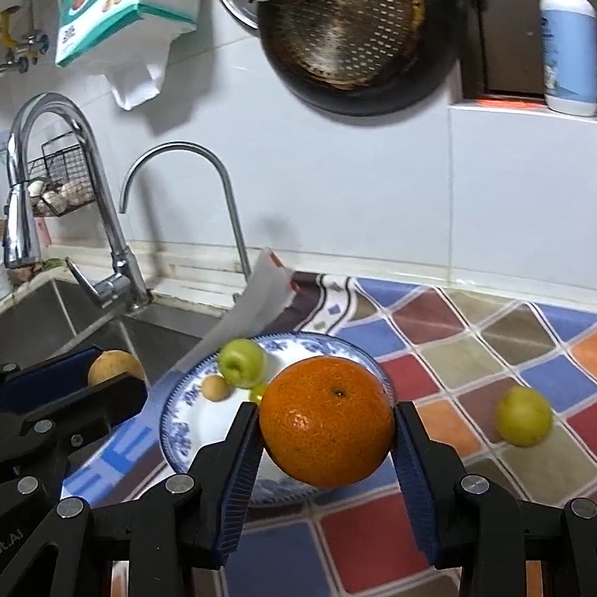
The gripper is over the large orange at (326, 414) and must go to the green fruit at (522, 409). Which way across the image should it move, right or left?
Right
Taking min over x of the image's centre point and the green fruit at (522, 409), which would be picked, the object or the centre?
The centre
